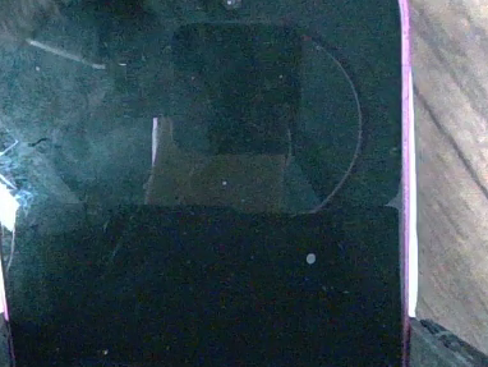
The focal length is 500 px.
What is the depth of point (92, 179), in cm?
8.4
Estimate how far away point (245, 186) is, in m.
0.08
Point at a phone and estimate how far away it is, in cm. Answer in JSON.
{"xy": [202, 129], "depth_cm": 8.2}
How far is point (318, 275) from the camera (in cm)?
8.4
